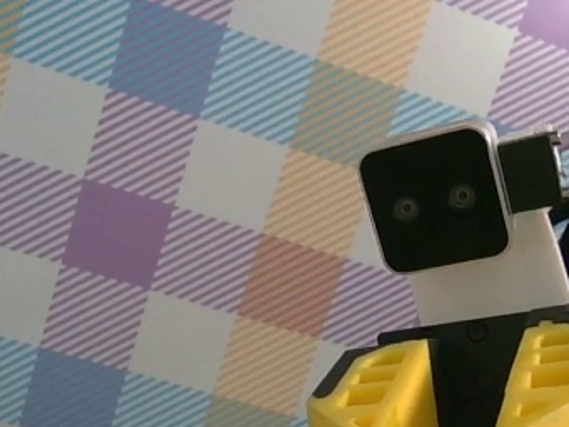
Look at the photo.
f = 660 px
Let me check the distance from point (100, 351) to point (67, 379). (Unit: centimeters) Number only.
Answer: 4.5
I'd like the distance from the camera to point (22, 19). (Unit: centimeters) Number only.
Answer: 63.0
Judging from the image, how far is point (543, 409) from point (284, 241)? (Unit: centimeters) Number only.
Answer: 53.7
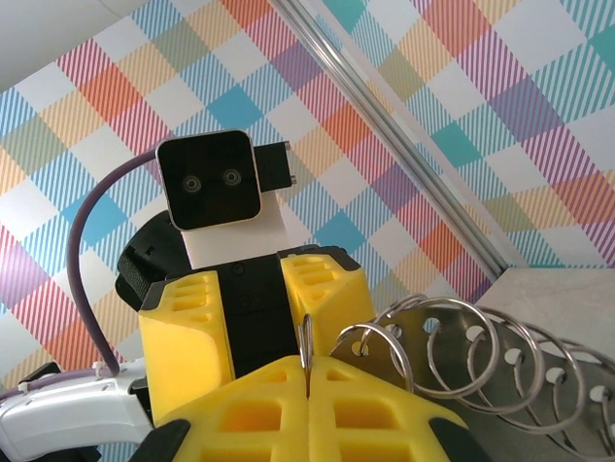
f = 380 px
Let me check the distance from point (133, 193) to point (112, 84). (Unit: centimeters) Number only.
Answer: 22.4
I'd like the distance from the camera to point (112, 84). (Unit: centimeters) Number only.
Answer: 75.2
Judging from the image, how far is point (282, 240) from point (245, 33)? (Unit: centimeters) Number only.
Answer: 77.9
